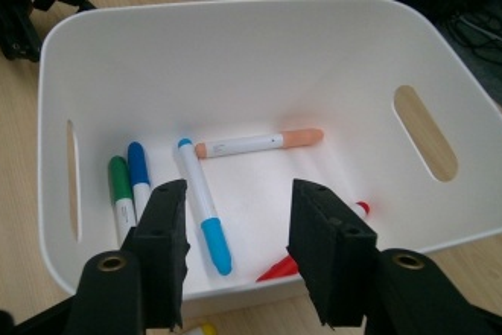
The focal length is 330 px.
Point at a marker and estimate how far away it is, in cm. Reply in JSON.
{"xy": [210, 223], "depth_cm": 28.0}
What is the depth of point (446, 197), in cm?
23.1
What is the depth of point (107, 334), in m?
0.052
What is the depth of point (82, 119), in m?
0.243
